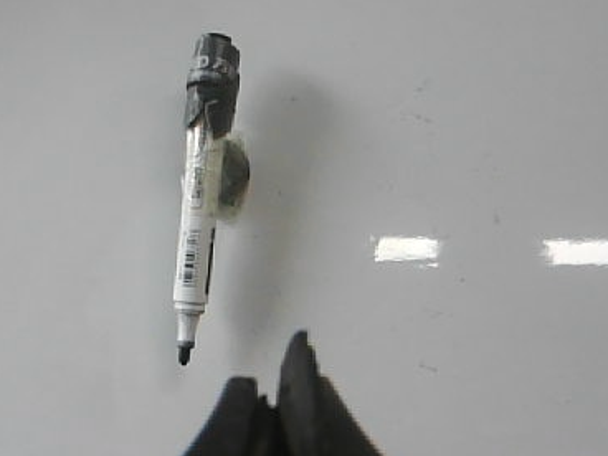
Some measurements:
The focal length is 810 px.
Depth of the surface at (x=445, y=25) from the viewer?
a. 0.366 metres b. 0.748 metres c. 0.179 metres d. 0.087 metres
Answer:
a. 0.366 metres
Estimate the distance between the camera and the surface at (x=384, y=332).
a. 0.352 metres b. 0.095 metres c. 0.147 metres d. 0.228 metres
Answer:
a. 0.352 metres
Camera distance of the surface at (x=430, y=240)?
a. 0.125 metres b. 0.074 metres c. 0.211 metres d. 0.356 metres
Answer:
d. 0.356 metres
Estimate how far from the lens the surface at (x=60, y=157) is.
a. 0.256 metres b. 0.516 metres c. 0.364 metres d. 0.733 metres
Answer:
c. 0.364 metres
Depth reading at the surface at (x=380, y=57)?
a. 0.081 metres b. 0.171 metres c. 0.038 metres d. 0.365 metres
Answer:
d. 0.365 metres
